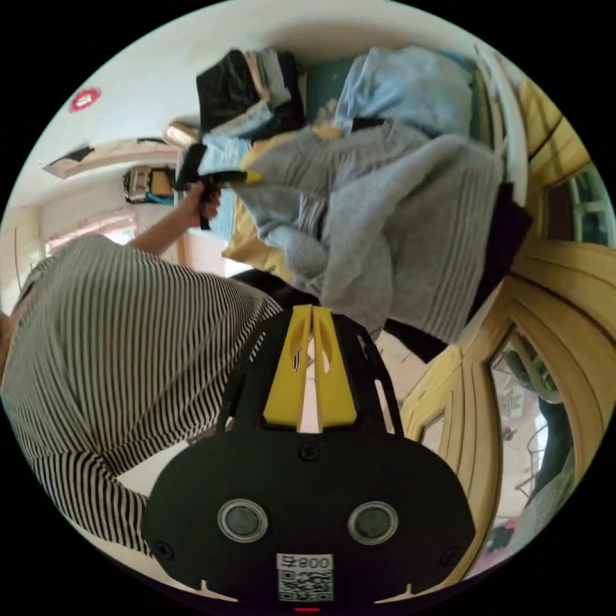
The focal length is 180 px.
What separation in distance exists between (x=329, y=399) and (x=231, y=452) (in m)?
0.041

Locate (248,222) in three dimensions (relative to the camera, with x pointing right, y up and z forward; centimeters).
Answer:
(-21.2, 31.0, 55.4)

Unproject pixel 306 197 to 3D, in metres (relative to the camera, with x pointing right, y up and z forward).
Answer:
(-0.012, 0.287, 0.397)

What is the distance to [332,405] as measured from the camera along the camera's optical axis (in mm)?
65

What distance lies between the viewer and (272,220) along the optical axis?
0.463m

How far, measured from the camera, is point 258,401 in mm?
65

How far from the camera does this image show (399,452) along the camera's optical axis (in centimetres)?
4.3

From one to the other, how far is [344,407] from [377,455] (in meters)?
0.023

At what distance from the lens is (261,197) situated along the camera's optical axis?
418 millimetres

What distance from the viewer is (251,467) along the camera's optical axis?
0.040 m

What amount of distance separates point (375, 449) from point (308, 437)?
0.83 inches

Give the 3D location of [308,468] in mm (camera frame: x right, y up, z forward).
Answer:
(-1, -44, 41)

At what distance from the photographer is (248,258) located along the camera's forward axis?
0.629 metres

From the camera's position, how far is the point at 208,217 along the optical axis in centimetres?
41.7

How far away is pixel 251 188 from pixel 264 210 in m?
0.070

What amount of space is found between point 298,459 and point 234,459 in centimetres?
1.9

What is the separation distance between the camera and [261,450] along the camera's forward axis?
4.4cm
